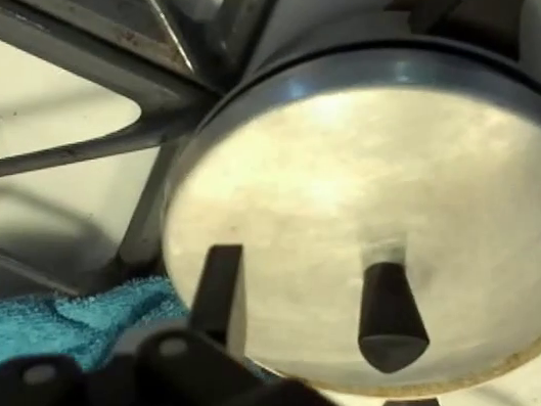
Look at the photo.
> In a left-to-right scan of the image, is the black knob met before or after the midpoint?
after
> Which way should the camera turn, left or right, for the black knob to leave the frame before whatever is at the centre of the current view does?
left
